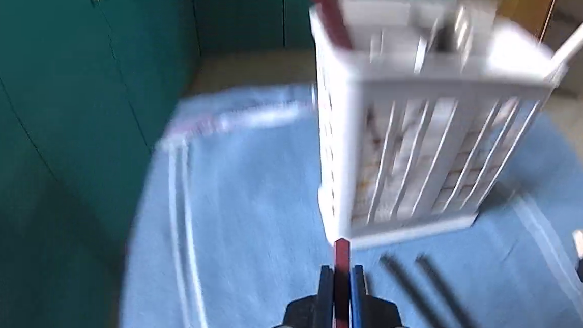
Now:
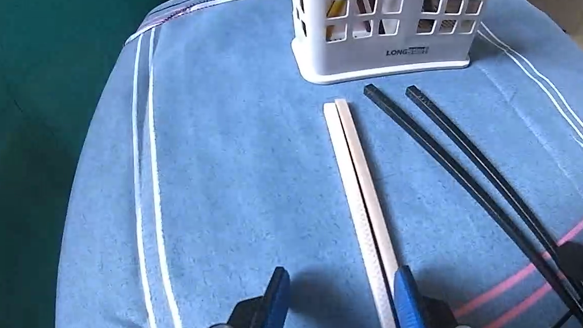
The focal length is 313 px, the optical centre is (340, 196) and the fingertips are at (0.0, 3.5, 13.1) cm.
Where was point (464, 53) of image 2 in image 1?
[472, 213]
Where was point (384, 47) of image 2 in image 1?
[401, 221]
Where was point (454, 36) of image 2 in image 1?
[465, 205]
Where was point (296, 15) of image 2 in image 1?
[327, 198]
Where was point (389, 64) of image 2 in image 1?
[403, 230]
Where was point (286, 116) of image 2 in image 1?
[313, 284]
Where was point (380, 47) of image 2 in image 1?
[397, 222]
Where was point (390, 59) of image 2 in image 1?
[406, 228]
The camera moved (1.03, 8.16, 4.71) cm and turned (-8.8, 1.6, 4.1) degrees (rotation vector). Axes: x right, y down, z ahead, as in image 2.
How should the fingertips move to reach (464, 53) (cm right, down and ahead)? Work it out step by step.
Match in image 1: (472, 213)
Lens distortion: too large to triangulate
Estimated depth ≈ 21.8 cm
Right of the camera ≈ 9.9 cm
Down from the camera ≈ -11.4 cm
From the fingertips = (right, down, depth) - fingertips = (9.9, -11.4, 21.8) - (0.0, 3.5, 13.1) = (9.9, -14.9, 8.7) cm
Between the fingers? no
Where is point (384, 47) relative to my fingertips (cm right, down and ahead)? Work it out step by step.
Match in image 1: (401, 221)
Lens distortion: too large to triangulate
Estimated depth ≈ 19.5 cm
Right of the camera ≈ 3.0 cm
Down from the camera ≈ -10.2 cm
From the fingertips = (right, down, depth) - fingertips = (3.0, -10.2, 19.5) - (0.0, 3.5, 13.1) = (3.0, -13.7, 6.4) cm
Between the fingers? no
